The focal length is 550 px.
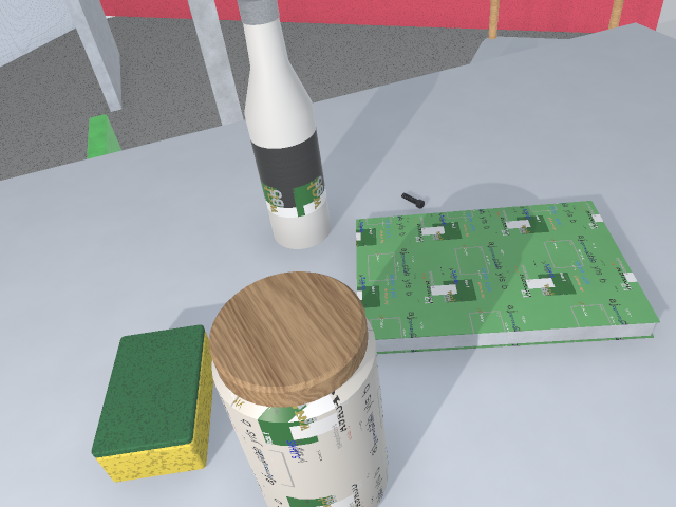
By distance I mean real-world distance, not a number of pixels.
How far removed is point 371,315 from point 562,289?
0.512ft

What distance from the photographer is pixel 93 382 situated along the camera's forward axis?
0.450 metres

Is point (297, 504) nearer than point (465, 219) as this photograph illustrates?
Yes

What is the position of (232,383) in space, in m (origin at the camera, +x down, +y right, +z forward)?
(0.059, -0.048, 0.250)

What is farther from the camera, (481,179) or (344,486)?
(481,179)

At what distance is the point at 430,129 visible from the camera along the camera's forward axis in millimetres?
698

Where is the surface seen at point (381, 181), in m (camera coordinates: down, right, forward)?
(-0.082, 0.050, 0.623)

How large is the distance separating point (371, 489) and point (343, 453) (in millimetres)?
60

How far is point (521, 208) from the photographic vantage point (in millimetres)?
528

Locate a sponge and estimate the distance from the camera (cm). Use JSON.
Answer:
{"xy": [156, 406], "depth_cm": 37.7}

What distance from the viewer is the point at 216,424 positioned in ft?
1.339

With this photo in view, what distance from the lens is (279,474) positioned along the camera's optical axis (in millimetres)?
288

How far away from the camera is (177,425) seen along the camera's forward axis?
1.194 feet

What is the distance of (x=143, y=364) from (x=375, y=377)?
0.678ft

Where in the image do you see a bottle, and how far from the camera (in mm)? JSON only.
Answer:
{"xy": [283, 133], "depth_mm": 465}

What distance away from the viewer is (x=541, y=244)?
48.7cm

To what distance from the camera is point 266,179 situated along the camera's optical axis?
0.502 metres

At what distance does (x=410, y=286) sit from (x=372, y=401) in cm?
19.5

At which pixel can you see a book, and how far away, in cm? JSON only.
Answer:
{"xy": [496, 279], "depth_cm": 46.1}

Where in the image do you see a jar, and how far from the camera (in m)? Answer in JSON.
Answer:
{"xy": [303, 390], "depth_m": 0.243}

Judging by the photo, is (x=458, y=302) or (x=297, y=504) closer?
(x=297, y=504)
